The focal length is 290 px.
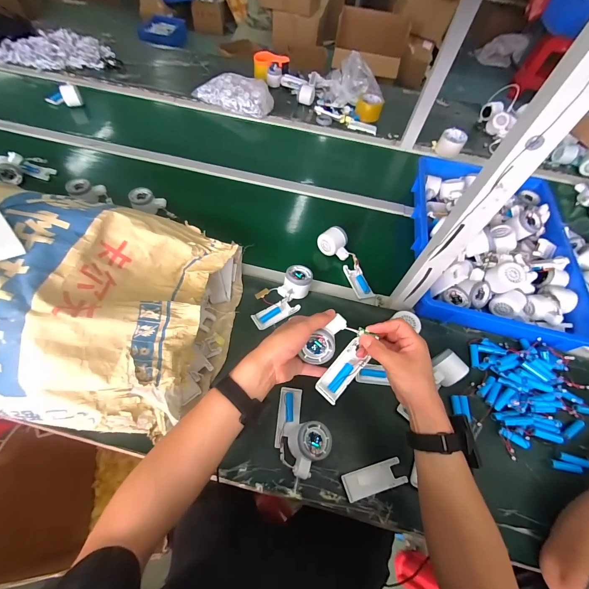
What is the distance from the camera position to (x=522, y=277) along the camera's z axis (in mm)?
649

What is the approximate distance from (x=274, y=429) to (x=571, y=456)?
543 millimetres

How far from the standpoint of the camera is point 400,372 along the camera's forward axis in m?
0.403

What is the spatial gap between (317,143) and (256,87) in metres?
0.313

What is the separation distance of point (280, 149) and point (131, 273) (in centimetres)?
90.3

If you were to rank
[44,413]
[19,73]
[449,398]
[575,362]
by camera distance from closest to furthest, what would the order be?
[44,413]
[449,398]
[575,362]
[19,73]

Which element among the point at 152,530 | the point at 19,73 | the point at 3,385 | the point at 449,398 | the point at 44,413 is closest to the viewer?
the point at 152,530

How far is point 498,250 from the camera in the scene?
713mm

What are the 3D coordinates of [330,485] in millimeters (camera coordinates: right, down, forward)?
(59, 321, 465)

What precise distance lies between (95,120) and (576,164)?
1835 millimetres

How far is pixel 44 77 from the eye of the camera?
3.683 ft

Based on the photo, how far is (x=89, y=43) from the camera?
51.23 inches

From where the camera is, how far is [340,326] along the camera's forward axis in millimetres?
437

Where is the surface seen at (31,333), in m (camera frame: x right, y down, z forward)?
(-0.336, 0.051, 0.343)

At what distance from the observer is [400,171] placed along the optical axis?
3.803 ft

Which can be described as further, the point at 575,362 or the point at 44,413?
the point at 575,362

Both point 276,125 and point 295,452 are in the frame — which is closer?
point 295,452

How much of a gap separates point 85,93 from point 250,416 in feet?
4.461

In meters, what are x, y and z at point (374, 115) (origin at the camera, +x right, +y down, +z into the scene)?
(0.302, -0.685, 1.185)

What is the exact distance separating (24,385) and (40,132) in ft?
3.195

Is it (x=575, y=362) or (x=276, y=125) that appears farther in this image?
(x=276, y=125)

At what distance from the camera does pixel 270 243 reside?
1030 millimetres

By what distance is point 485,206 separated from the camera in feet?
1.410
